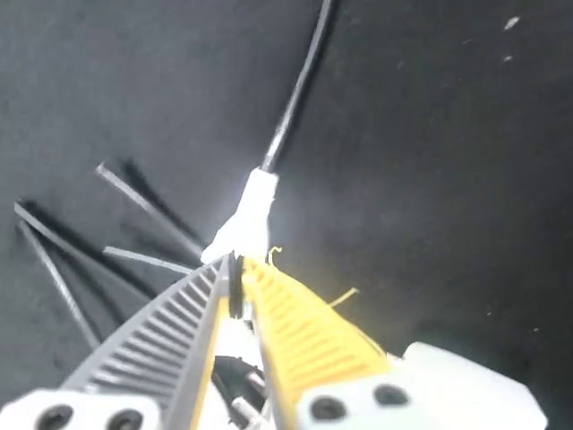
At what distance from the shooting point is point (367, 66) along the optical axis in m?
0.138

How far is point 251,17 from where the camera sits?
14.1cm

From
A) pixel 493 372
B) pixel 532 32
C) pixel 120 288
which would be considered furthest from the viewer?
pixel 120 288

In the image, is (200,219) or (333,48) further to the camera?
(200,219)

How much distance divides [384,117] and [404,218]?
3.6 centimetres

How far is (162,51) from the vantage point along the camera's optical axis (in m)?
0.149

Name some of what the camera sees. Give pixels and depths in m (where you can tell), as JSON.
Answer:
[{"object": "black cable", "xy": [300, 81]}, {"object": "small white plug", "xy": [252, 210], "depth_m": 0.152}]

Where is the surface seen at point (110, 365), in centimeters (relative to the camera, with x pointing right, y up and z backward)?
(-3.4, -3.2, -8.3)

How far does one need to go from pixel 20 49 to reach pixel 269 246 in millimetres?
125

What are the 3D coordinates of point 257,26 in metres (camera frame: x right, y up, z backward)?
(-0.007, 0.063, -0.141)

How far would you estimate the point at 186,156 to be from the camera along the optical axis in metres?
0.156

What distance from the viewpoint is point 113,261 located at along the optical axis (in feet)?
0.564

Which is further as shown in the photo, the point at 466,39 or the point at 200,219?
the point at 200,219

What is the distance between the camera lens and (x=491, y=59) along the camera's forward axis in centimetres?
13.1

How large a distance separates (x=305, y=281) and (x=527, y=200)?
3.24 inches

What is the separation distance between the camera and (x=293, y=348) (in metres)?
0.091

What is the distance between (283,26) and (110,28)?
0.065 metres

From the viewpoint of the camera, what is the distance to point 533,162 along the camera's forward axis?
0.135 metres
